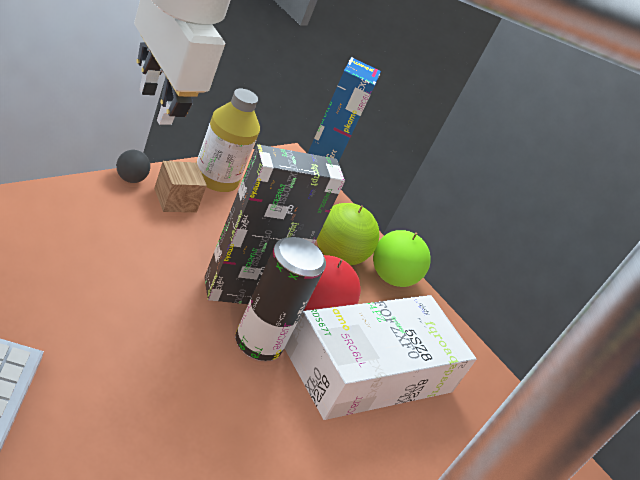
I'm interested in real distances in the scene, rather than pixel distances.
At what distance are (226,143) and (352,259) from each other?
0.21 metres

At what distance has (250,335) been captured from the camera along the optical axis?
84.0cm

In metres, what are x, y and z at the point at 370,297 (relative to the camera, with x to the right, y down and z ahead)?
(0.061, 0.069, 1.003)

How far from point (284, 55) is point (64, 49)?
1.81 meters

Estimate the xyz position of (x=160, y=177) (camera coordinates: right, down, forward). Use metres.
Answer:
(-0.189, -0.074, 0.989)

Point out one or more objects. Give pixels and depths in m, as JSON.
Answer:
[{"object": "box", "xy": [269, 216], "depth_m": 0.834}, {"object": "bottle", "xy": [229, 142], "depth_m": 1.003}]

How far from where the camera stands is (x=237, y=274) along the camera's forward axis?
0.88 meters

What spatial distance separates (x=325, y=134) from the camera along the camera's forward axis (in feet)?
3.50

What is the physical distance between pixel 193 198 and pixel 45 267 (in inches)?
8.00

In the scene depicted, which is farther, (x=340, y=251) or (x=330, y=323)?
(x=340, y=251)

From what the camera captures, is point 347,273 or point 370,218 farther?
point 370,218

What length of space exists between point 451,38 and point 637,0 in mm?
3491

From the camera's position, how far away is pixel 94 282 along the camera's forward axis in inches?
33.78

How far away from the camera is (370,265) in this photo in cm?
105.1

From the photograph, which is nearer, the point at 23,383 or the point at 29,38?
the point at 23,383

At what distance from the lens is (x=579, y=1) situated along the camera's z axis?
15.93 inches

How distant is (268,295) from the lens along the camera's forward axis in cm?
80.6

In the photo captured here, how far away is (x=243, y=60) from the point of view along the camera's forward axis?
2.88 metres
